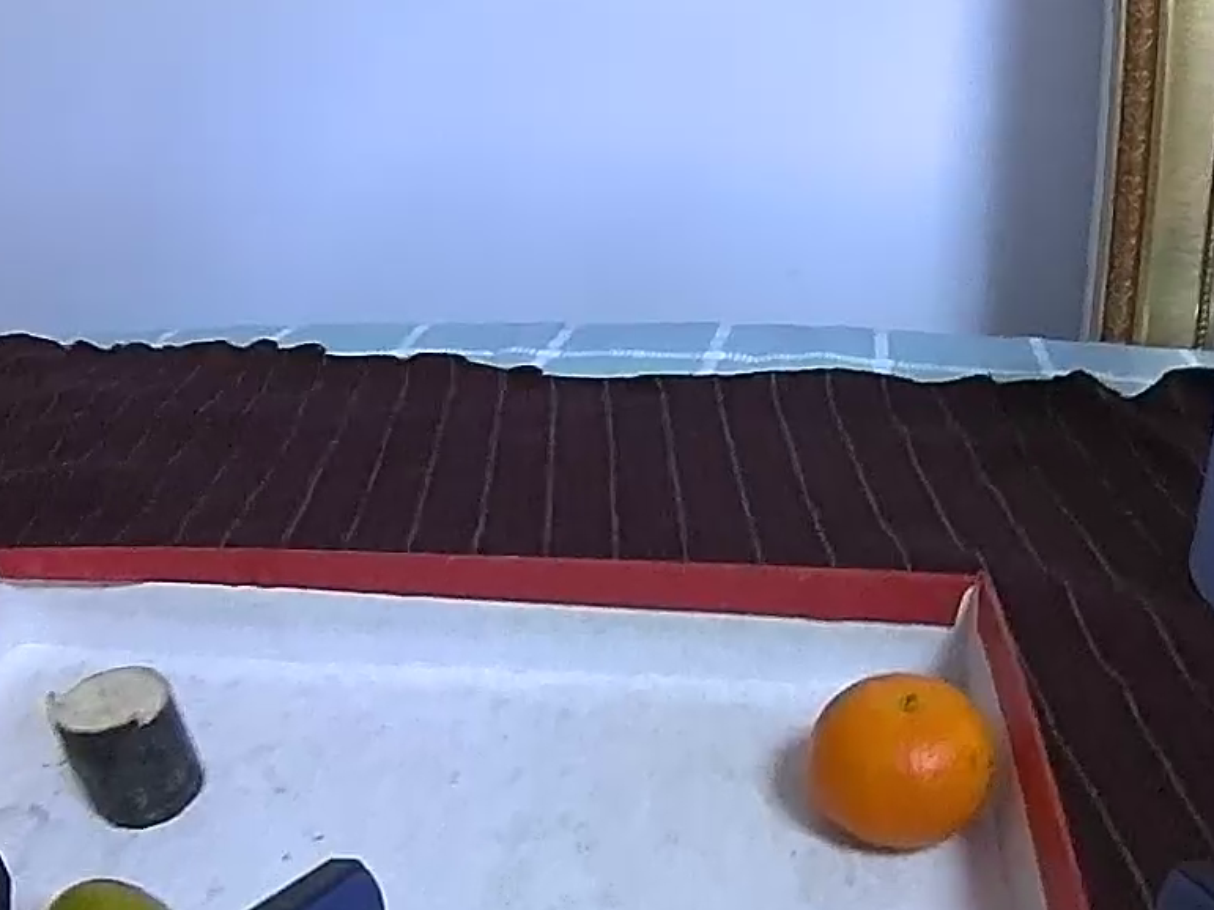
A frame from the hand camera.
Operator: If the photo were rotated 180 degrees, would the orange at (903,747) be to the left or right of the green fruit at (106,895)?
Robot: left
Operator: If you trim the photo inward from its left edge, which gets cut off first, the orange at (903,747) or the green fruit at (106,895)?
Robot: the green fruit
